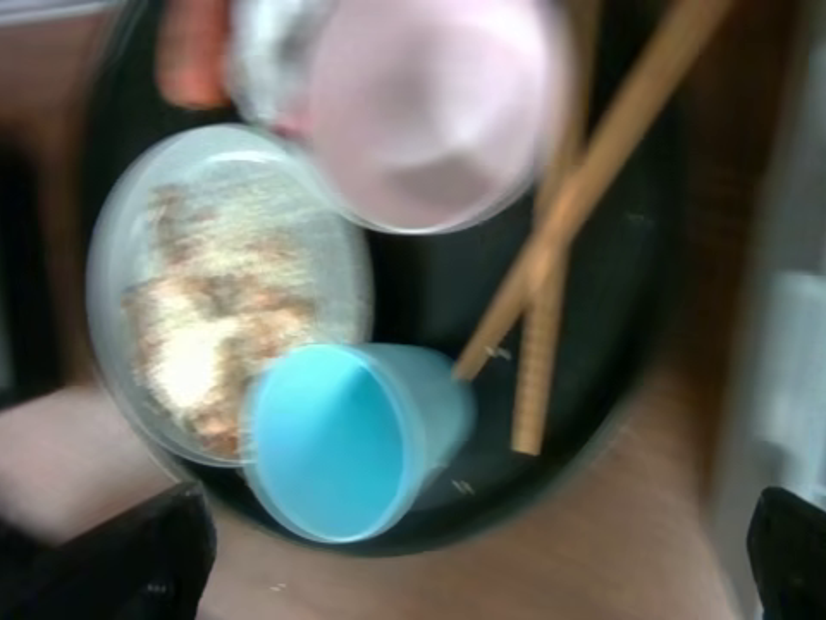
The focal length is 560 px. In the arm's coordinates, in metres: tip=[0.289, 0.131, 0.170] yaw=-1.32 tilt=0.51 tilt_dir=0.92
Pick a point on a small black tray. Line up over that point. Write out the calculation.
Small black tray: at (437, 272)
Where the gripper would land: (599, 369)
Gap right in the picture ~ -0.082 m
Gap up in the picture ~ 0.046 m
Picture right, in the arm's axes = (cos(yaw), sin(yaw)) = (cos(-1.32), sin(-1.32)) = (0.248, -0.969)
Picture up, in the arm's axes = (-sin(yaw), cos(yaw)) = (0.969, 0.248)
Move = gap right * picture right + gap up * picture up = -0.082 * (0.248, -0.969) + 0.046 * (0.969, 0.248) = (0.024, 0.091) m
Target = tip + move = (0.289, 0.131) + (0.024, 0.091) = (0.313, 0.222) m
Length of the move = sqrt(0.024**2 + 0.091**2) = 0.094 m
Lined up before moving (within 0.02 m)? 0.094 >= 0.02, so no
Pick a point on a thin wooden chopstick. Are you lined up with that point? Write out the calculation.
Thin wooden chopstick: at (682, 33)
Where the gripper would land: (599, 369)
Gap right in the picture ~ 0.035 m
Gap up in the picture ~ 0.143 m
Picture right, in the arm's axes = (cos(yaw), sin(yaw)) = (cos(-1.32), sin(-1.32)) = (0.248, -0.969)
Picture up, in the arm's axes = (-sin(yaw), cos(yaw)) = (0.969, 0.248)
Move = gap right * picture right + gap up * picture up = 0.035 * (0.248, -0.969) + 0.143 * (0.969, 0.248) = (0.147, 0.002) m
Target = tip + move = (0.289, 0.131) + (0.147, 0.002) = (0.436, 0.133) m
Length of the move = sqrt(0.147**2 + 0.002**2) = 0.147 m
Lined up (within 0.02 m)? 0.147 >= 0.02, so no
